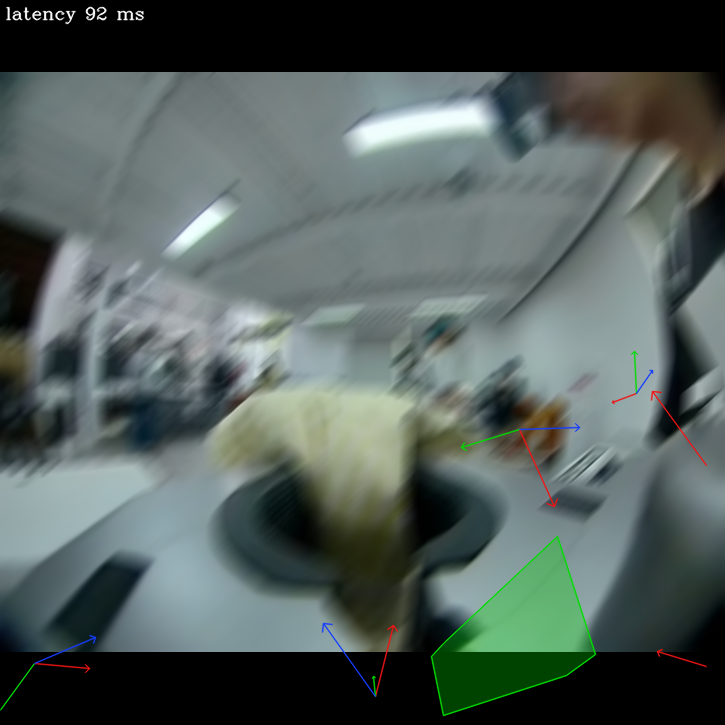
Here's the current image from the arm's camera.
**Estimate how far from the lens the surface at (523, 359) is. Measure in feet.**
11.6

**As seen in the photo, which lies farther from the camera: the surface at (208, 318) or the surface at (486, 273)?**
surface at (208, 318)

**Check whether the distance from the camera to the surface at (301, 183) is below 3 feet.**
no

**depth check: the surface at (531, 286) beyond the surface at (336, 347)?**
no

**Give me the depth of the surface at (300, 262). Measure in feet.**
9.0

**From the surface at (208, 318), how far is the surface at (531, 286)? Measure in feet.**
23.7

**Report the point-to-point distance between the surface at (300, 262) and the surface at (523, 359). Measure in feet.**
15.3

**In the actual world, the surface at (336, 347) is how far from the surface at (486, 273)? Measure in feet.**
11.7

